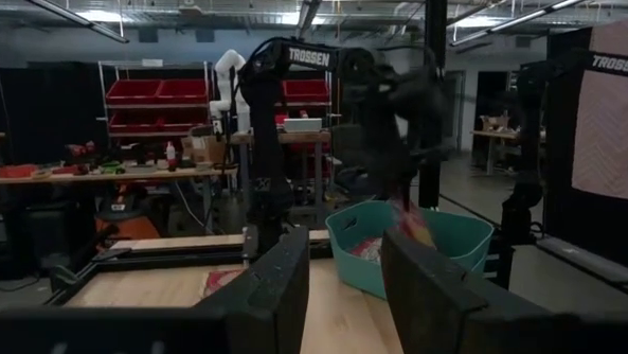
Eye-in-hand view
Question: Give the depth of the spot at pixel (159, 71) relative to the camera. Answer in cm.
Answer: Roughly 392 cm

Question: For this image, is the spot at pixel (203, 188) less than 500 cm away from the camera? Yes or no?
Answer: Yes

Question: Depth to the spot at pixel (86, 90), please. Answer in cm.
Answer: Roughly 387 cm

